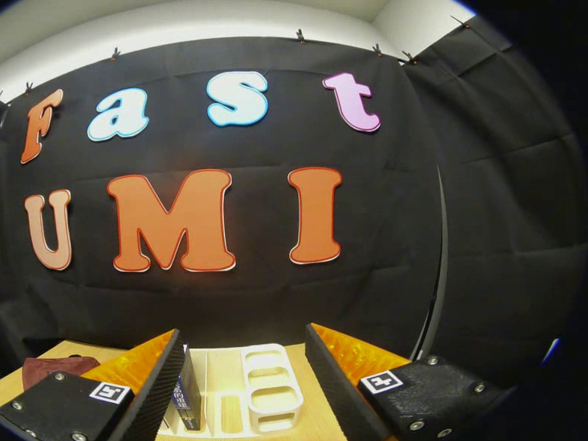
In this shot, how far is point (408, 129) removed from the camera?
80.9 centimetres

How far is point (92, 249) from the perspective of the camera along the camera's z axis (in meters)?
0.528

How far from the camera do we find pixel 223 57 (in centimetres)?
60.8

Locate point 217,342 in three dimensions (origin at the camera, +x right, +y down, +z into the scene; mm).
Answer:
(-229, 461, 667)

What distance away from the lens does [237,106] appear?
0.626 m

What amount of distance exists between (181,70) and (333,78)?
0.514m

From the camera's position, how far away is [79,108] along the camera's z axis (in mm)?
483

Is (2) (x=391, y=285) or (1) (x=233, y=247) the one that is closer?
(1) (x=233, y=247)

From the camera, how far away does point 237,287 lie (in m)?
0.662

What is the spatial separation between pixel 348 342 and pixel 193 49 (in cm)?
95.6

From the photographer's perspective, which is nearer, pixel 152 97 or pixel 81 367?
pixel 81 367

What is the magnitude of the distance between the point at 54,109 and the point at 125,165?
47.5 centimetres

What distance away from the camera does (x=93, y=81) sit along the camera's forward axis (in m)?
0.489

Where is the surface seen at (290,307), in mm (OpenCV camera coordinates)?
(0, 312, 720)

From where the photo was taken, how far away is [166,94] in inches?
22.30

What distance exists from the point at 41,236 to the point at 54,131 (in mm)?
436

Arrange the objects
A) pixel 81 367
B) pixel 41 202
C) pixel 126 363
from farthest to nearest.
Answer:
1. pixel 41 202
2. pixel 81 367
3. pixel 126 363

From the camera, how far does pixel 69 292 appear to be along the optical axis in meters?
0.498

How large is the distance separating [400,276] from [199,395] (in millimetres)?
797

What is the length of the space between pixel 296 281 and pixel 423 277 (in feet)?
1.874

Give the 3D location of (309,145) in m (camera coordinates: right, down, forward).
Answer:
(0.056, -0.253, 0.690)

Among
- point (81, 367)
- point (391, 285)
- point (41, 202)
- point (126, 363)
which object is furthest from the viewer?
point (391, 285)

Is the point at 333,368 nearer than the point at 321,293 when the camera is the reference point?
Yes
